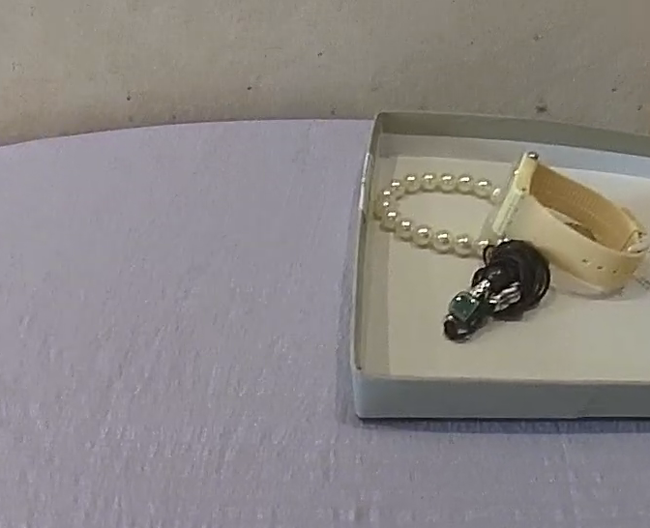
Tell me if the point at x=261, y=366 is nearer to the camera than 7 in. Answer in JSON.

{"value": false}

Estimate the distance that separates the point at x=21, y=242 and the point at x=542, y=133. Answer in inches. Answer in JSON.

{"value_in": 11.8}

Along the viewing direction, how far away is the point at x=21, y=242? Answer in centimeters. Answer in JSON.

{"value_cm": 31.1}

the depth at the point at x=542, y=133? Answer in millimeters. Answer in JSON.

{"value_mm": 319}

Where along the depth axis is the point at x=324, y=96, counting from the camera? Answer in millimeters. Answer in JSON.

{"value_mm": 394}

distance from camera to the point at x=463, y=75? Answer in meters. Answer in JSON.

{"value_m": 0.369}

